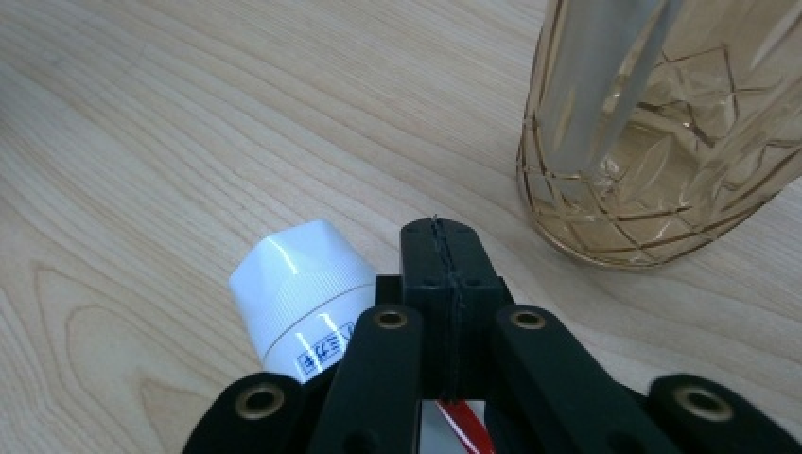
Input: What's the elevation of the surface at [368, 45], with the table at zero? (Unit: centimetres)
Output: 0.0
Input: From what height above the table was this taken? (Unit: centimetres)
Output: 13.0
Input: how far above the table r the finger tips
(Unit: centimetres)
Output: 2.9
